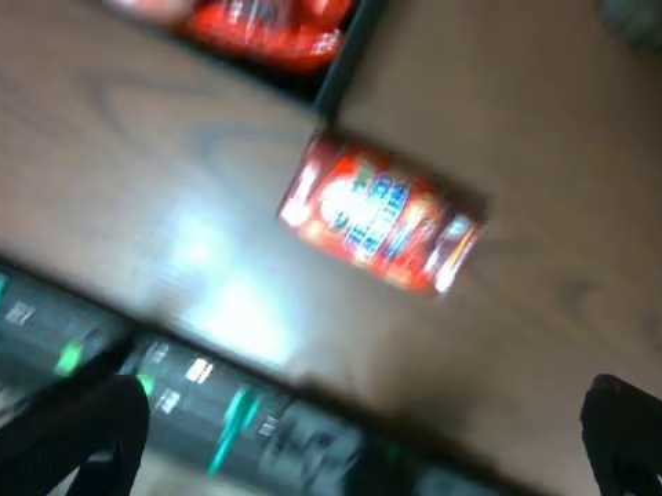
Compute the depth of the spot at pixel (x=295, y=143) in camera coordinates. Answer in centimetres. 36.1 cm
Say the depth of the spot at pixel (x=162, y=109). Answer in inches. 14.4 in
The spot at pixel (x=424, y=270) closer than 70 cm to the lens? Yes
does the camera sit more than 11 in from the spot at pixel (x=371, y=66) Yes
